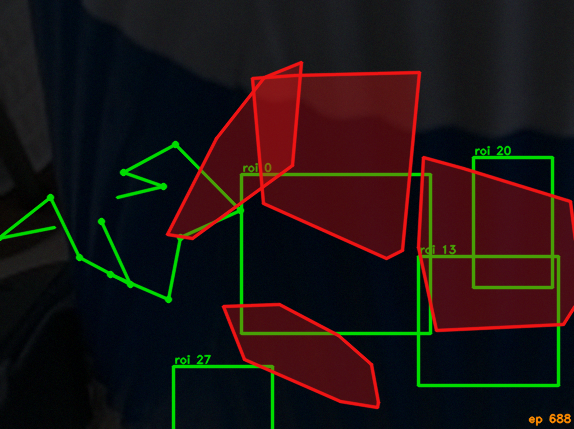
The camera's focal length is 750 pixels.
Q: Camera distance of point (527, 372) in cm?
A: Estimated at 6.3 centimeters.
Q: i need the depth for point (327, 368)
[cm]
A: That's 6.2 centimeters.
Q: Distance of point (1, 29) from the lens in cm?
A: About 15.8 centimeters from the camera.
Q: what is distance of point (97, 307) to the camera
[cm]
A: Roughly 7.5 centimeters from the viewpoint.
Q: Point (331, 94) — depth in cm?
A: 4.6 centimeters or so.
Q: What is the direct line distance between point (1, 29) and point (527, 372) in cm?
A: The distance is about 13.5 centimeters.
